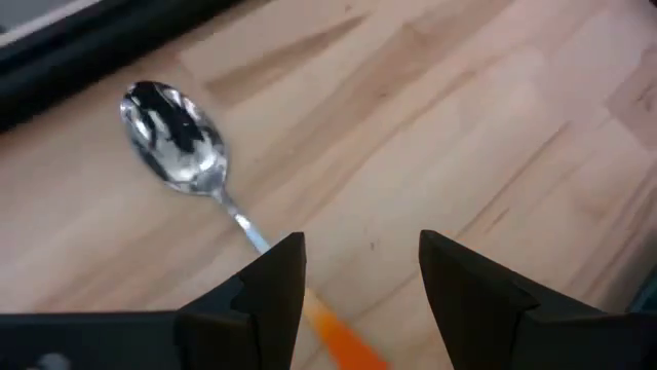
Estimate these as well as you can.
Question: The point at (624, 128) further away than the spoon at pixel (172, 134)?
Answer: yes

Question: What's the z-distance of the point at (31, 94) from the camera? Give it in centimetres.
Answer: approx. 14.7 centimetres

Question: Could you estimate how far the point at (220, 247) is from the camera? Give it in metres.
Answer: approx. 0.154 metres

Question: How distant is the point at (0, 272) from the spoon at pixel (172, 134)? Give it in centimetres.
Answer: approx. 9.0 centimetres

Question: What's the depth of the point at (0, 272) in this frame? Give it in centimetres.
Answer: approx. 13.7 centimetres

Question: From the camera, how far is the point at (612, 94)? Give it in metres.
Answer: approx. 0.219 metres

